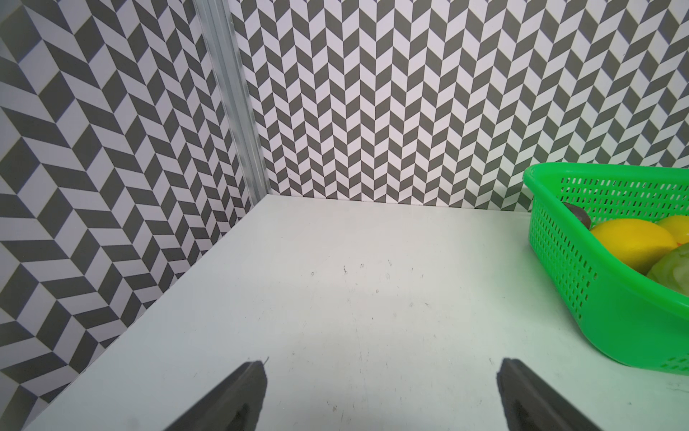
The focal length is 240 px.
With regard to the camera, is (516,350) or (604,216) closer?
(516,350)

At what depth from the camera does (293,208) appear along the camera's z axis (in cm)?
47.6

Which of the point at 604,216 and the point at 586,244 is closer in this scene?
the point at 586,244

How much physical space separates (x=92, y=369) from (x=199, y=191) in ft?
0.79

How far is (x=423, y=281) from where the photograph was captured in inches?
12.39

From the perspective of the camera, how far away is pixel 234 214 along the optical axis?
48.5 cm

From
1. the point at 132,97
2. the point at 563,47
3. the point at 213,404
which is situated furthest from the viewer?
the point at 563,47

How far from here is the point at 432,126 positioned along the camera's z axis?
42.4 cm

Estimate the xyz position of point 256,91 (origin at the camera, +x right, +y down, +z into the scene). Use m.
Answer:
(-0.171, -0.215, 0.426)

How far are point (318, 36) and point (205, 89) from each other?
20.0cm

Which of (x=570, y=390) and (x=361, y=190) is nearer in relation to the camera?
(x=570, y=390)

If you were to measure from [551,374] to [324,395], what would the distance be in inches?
8.02

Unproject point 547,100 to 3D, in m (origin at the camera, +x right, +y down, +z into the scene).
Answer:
(0.311, -0.181, 0.385)

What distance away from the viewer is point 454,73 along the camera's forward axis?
1.244 feet

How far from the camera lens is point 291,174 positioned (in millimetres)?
502

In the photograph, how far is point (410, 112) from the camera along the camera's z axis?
16.39 inches

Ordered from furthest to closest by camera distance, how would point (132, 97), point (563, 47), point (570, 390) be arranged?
1. point (563, 47)
2. point (132, 97)
3. point (570, 390)

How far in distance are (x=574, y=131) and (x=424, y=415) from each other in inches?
18.64

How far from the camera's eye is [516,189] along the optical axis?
0.47 meters

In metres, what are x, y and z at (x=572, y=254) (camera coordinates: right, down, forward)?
(0.227, 0.031, 0.248)

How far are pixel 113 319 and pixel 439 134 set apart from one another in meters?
0.53

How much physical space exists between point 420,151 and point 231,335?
397mm

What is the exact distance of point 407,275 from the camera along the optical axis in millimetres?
323
